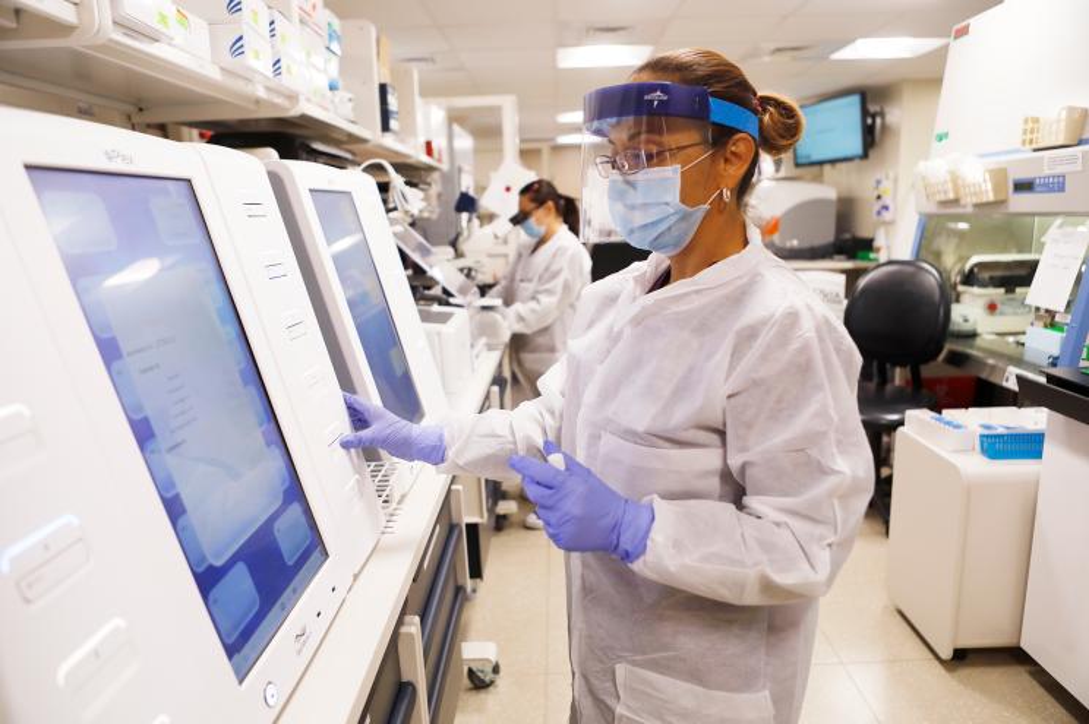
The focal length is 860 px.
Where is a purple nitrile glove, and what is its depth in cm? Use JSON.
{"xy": [584, 508], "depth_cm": 106.1}
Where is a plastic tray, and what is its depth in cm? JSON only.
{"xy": [1012, 445], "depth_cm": 206.1}
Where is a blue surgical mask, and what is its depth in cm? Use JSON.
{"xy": [655, 208], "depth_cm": 118.2}
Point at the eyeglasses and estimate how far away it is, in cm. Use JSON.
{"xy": [637, 160], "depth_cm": 119.4}
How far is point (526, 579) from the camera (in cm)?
268.0
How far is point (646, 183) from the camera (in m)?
1.188
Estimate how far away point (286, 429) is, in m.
1.051
